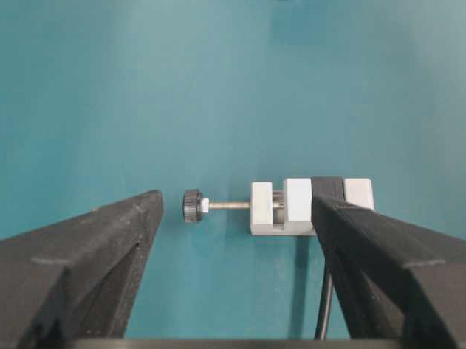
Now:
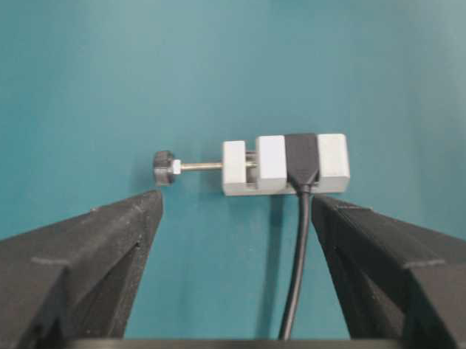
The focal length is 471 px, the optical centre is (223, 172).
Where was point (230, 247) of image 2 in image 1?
[256, 287]
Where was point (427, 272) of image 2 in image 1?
on the gripper
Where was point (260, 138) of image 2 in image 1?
[287, 180]
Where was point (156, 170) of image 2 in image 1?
[185, 209]
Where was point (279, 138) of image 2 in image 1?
[307, 180]
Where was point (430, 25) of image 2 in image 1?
[453, 73]
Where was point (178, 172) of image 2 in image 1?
[206, 211]
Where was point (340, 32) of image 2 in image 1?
[364, 78]
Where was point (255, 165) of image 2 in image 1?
[282, 206]
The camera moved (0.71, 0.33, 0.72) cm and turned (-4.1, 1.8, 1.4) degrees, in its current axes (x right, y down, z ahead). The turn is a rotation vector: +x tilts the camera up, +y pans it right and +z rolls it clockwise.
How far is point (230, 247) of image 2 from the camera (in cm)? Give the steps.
Same point in image 1: (256, 287)
Lens distortion: small
Corrected for the turn = (256, 287) rotated by (4.1, -1.8, -1.4) degrees = (243, 251)
Parallax in x = 243 - 230 = 13 px
Pixels from centre = 243 - 223 = 20 px
Depth = (focal length * move right - pixels from centre * move ahead) / parallax = (471 * 0.71 - 20 * 0.72) / 13 = (334.41 - 14.4) / 13 = 320.01 / 13 = 24.6 cm
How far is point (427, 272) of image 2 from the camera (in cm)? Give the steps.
Same point in image 1: it moves with the camera, so can't triangulate
Depth ≈ 7.8 cm
